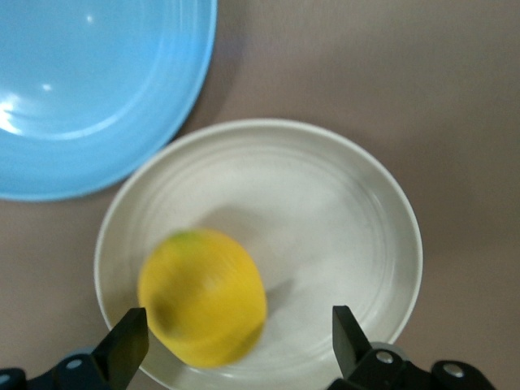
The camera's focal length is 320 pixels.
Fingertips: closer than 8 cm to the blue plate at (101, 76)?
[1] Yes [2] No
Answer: 2
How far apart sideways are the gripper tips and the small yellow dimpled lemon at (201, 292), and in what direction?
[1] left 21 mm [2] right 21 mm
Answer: 1
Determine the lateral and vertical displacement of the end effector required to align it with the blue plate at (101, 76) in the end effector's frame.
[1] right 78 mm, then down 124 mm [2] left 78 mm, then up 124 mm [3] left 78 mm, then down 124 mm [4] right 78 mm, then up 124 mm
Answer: 2
